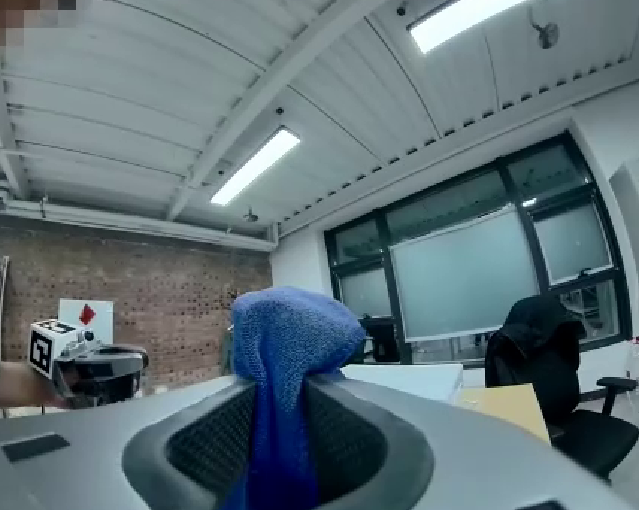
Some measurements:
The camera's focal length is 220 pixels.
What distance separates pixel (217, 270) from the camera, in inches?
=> 129.8 inches
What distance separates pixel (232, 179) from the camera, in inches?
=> 76.5 inches
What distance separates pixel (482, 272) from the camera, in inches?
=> 94.8 inches
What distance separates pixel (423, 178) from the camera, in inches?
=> 103.5 inches
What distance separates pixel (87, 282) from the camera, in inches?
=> 71.8 inches
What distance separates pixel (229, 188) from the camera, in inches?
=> 81.2 inches
